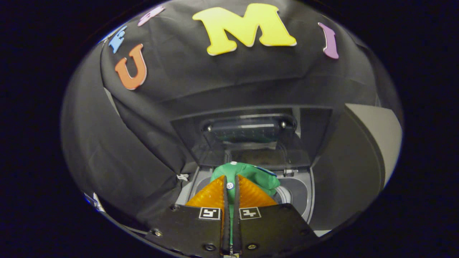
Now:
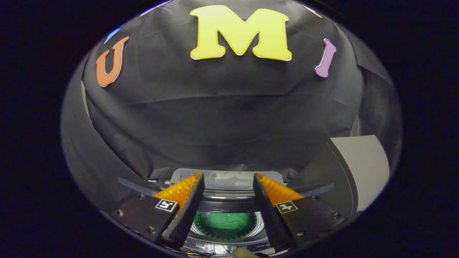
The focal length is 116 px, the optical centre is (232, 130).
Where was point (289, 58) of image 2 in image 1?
[295, 43]
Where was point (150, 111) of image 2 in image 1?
[180, 105]
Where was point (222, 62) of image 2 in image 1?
[237, 54]
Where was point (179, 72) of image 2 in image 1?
[201, 68]
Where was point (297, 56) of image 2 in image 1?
[301, 40]
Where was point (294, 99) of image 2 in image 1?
[312, 81]
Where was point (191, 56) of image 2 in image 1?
[209, 53]
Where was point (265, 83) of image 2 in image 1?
[280, 68]
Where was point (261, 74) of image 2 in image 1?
[275, 60]
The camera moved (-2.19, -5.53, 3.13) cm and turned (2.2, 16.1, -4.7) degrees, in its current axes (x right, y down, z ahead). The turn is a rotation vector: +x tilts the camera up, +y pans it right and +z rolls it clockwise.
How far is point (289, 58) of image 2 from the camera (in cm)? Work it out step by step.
In image 1: (295, 43)
Lens distortion: too large to triangulate
Depth: about 31.7 cm
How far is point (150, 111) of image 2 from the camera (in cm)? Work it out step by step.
In image 1: (180, 105)
Lens distortion: too large to triangulate
Depth: about 42.5 cm
